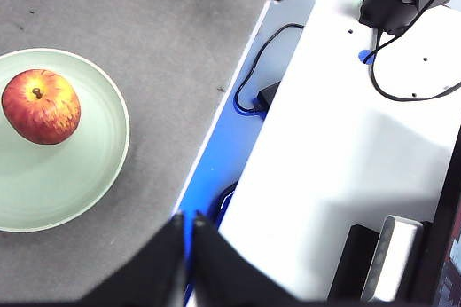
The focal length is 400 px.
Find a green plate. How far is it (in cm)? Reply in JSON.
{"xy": [13, 184], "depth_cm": 42.3}
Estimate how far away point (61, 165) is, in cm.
43.0
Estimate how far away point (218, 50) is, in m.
0.48
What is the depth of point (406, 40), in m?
0.48
